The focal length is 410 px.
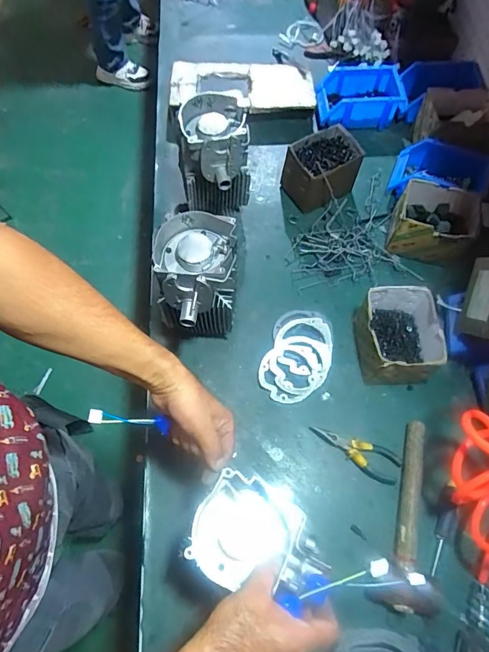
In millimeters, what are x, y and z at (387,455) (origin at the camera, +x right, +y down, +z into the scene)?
(237, 217, 672)

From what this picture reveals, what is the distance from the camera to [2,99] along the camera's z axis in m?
2.145

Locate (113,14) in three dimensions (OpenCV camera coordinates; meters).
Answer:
(-0.541, -1.271, 1.830)

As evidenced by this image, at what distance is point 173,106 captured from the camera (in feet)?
3.253

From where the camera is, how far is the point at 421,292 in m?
0.719

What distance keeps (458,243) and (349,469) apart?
0.462 meters

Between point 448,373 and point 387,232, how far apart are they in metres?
0.333

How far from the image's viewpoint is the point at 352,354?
0.768 metres

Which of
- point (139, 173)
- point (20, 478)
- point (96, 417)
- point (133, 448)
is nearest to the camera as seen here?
point (20, 478)

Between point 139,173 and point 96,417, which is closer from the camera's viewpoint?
point 96,417

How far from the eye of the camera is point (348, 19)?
109.5cm

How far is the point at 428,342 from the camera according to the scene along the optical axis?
0.736 meters

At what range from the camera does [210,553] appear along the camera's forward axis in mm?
447

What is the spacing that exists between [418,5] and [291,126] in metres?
0.420

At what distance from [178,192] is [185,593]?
2.556 feet

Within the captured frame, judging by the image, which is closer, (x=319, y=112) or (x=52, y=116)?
(x=319, y=112)

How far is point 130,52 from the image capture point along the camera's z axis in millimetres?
2184

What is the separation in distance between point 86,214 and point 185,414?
1653mm

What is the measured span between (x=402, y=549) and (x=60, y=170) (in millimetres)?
2026

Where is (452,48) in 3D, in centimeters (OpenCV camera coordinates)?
(53.5, -70.7, 114.3)

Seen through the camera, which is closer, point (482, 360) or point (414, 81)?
point (482, 360)

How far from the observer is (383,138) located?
1070 millimetres

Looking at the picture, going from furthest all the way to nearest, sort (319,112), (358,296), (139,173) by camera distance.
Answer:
1. (139,173)
2. (319,112)
3. (358,296)
